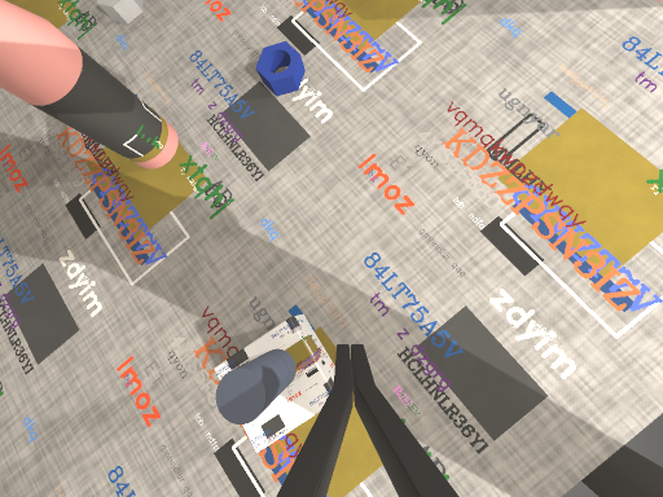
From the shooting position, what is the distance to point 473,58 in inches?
10.63

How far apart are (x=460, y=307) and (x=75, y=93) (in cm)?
32.2

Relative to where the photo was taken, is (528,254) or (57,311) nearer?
(528,254)

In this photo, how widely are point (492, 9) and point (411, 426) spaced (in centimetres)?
37.6

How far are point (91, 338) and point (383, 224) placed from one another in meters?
0.294

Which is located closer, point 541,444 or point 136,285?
point 541,444

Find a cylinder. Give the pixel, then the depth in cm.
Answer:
(254, 386), 14.9 cm

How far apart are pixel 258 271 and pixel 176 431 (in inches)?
6.03

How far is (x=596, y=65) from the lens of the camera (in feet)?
0.830

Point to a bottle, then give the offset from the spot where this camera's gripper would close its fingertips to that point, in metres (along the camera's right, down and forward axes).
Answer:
(78, 89), offset (-0.184, -0.161, 0.063)

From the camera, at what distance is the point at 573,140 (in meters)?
0.246

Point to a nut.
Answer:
(277,61)

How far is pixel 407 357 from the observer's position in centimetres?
23.6

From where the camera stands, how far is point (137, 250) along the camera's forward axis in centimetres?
28.7

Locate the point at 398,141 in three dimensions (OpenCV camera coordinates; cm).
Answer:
(6.1, -9.7, 26.7)

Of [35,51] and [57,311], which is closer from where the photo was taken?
[35,51]

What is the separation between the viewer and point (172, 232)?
285mm

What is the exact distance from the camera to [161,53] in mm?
323

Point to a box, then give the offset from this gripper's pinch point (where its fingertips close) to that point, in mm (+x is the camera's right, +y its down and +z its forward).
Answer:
(302, 386), offset (-29, 44, 62)

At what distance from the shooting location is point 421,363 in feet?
0.768

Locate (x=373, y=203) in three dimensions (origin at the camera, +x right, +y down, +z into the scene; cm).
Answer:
(3.7, -4.0, 26.1)
